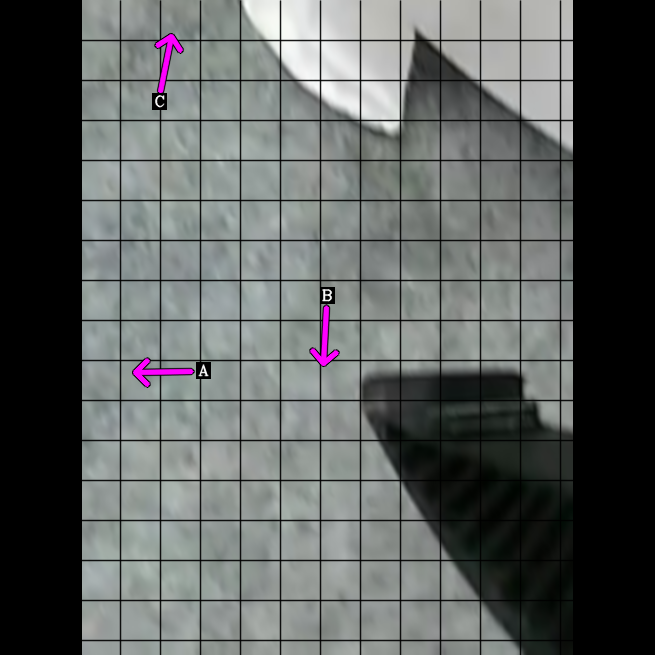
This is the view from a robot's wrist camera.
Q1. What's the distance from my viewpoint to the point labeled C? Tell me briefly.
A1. 0.15 m, roughly.

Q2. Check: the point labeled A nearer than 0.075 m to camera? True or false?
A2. false

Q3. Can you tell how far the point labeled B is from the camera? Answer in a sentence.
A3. The camera is 0.15 m from the point labeled B.

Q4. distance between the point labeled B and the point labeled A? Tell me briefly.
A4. 0.03 m

